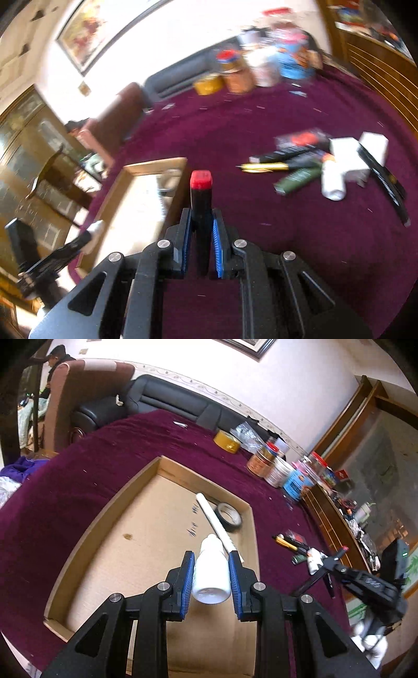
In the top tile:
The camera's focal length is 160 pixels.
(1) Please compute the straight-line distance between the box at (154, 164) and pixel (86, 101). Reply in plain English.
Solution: Around 104.5 inches.
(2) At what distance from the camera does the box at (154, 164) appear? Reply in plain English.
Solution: Roughly 13.6 inches from the viewpoint.
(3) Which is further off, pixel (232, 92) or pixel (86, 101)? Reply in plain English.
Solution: It would be pixel (86, 101).
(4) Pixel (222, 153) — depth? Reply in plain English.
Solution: Approximately 12.3 inches.
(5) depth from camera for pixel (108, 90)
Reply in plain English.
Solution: Approximately 71.2 inches.
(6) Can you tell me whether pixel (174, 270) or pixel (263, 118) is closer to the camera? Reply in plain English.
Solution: Pixel (174, 270).
